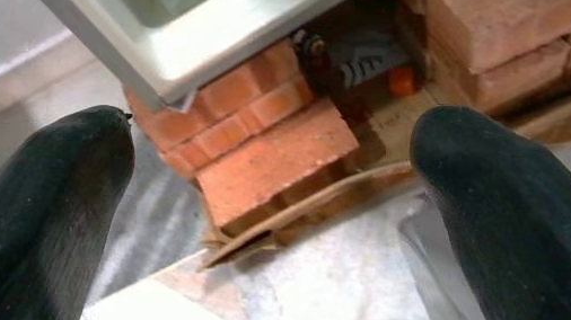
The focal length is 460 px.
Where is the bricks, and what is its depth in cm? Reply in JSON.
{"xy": [273, 160], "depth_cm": 56.5}
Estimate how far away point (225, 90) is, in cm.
52.5
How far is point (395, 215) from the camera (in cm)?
54.0
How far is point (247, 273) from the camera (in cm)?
57.2
